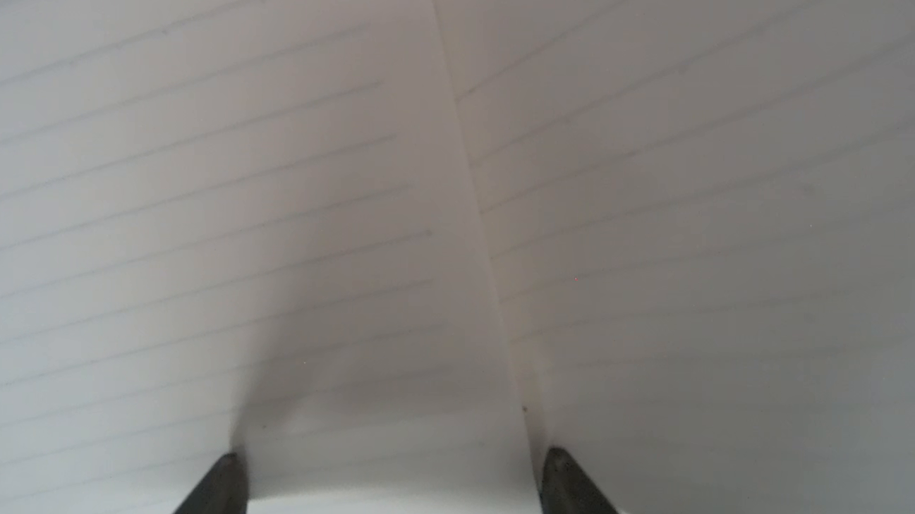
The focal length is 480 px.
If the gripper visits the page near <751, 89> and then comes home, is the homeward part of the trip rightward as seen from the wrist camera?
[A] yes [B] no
[B]
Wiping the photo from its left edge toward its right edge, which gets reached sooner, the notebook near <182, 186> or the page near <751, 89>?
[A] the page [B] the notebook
[B]
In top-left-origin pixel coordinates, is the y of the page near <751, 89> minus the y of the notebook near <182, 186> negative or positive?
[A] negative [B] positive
[A]
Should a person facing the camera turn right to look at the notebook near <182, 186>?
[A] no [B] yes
[B]
